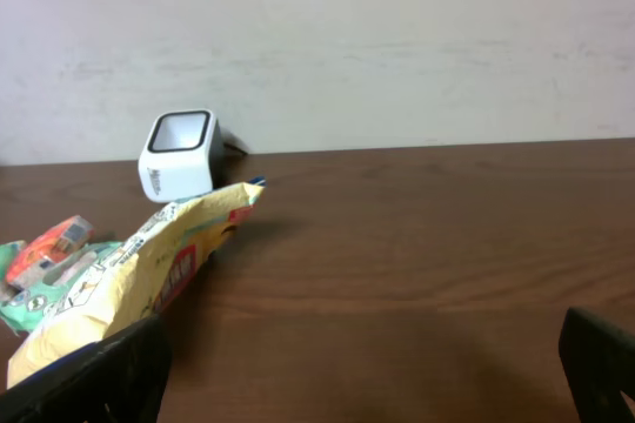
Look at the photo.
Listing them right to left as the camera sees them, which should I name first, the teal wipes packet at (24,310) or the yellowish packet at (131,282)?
the yellowish packet
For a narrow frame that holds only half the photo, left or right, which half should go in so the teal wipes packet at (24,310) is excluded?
right
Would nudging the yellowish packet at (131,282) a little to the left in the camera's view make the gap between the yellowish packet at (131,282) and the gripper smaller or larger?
larger
